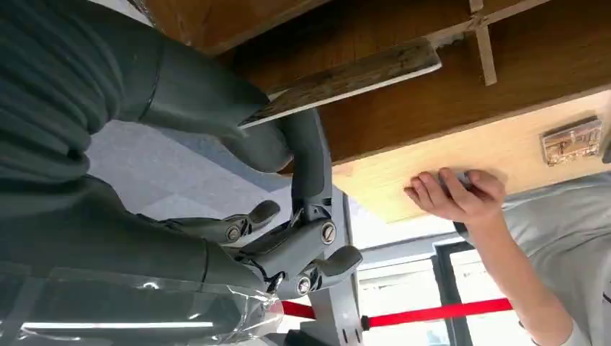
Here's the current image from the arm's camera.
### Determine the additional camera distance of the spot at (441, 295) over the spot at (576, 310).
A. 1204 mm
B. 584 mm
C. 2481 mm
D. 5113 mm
C

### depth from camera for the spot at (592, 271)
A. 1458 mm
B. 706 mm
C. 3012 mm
B

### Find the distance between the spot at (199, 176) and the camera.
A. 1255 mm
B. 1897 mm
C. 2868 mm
B

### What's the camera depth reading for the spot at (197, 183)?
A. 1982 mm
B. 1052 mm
A

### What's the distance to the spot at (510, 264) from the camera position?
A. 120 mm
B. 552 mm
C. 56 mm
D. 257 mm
B

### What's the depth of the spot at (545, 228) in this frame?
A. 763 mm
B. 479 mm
A

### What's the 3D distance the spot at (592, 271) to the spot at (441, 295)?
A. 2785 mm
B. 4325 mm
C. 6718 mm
A

